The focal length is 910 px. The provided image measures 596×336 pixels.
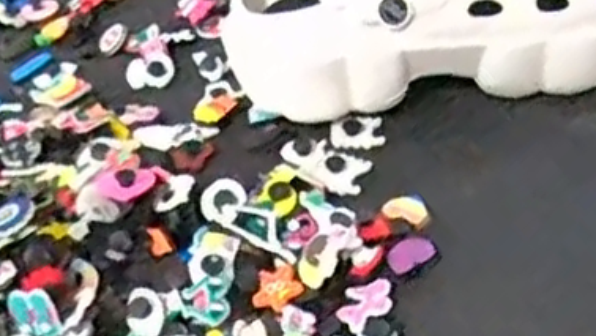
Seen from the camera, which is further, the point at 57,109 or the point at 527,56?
the point at 57,109

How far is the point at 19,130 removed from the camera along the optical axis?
0.569m

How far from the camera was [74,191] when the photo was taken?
0.499m

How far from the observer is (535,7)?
51.6 cm

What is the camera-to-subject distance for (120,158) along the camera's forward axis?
1.728 feet

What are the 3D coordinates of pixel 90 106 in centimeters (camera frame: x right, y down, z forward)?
(-12.9, -3.8, 59.1)

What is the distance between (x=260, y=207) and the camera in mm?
482

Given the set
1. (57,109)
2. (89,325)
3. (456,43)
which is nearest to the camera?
(89,325)

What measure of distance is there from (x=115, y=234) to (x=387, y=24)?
18.4 centimetres

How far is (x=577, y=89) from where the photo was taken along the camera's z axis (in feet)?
1.775

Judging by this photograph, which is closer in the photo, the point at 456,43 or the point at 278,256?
the point at 278,256

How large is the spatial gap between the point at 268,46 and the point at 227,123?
6.4cm

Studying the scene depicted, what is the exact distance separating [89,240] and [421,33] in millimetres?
210

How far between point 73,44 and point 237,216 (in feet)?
0.835

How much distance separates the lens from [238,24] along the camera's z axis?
1.766 ft

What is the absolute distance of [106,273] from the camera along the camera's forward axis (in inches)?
18.42

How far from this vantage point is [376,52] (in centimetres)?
51.5

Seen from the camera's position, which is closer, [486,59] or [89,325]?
[89,325]

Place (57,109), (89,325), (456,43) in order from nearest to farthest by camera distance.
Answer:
(89,325), (456,43), (57,109)

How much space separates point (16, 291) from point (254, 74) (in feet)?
0.605

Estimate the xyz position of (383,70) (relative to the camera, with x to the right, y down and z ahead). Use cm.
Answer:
(4.9, -5.5, 52.0)

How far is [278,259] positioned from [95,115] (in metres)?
0.188

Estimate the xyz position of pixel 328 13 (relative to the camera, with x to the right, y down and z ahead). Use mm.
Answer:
(18, -86, 514)
